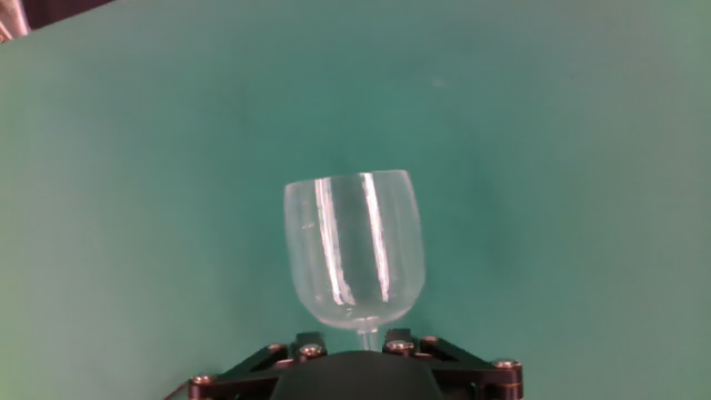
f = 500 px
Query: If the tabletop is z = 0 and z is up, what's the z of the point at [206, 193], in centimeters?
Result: 0.0
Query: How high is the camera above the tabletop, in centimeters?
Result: 37.0
